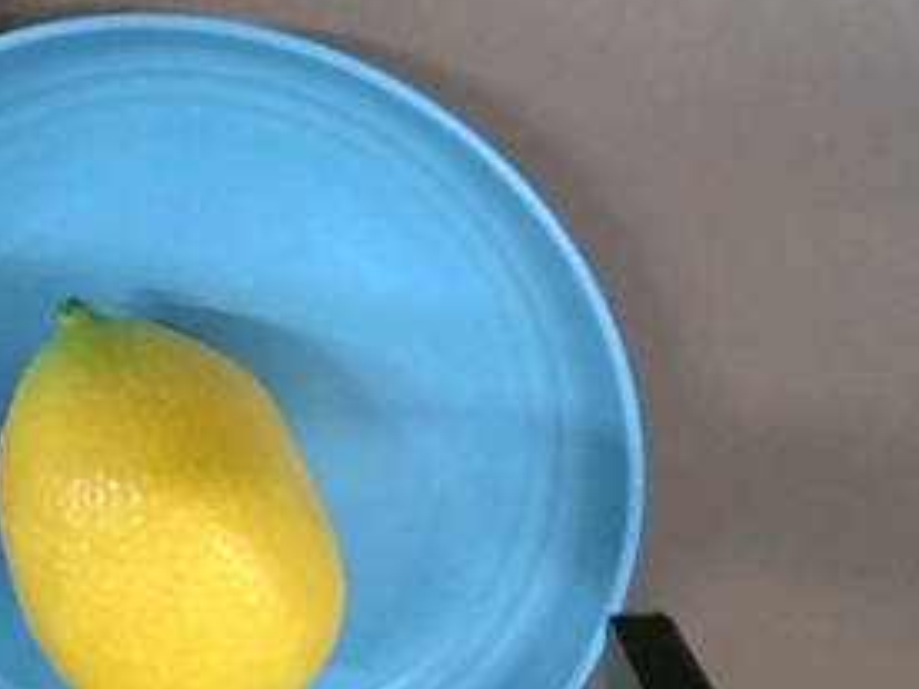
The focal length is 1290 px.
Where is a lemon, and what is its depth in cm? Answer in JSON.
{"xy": [168, 540], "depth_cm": 22.9}
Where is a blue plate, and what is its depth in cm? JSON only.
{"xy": [221, 178], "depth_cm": 26.7}
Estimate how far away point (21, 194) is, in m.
0.270
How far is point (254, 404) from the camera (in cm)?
25.0
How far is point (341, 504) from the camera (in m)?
0.284
